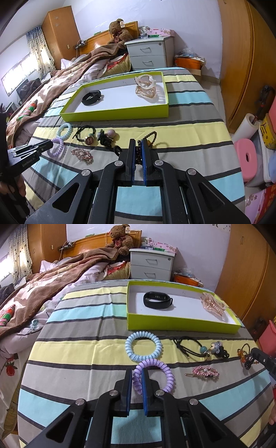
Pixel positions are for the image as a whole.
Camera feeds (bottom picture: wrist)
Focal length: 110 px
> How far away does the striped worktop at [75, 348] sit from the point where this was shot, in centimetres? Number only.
15.3
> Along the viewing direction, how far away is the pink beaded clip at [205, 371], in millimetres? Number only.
131
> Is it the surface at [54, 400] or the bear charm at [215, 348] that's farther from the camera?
bear charm at [215, 348]
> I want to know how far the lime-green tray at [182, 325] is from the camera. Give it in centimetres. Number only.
17.9
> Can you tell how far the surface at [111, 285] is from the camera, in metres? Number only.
0.309
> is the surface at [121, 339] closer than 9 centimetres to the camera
no
